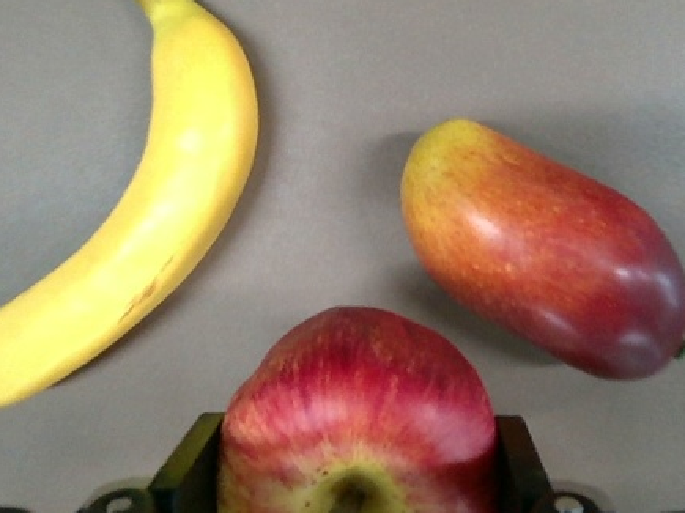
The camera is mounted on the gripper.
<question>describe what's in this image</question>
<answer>A wrist camera view of a gray surface with a yellow banana on the left, a red and yellow mango-like fruit on the right, and a red apple between dark gripper fingers at the bottom.</answer>
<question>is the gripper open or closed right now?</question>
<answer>It's partly open, with its fingers spread around the apple.</answer>
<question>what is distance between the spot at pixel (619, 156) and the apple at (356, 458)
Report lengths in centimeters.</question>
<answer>Roughly 17.6 cm</answer>
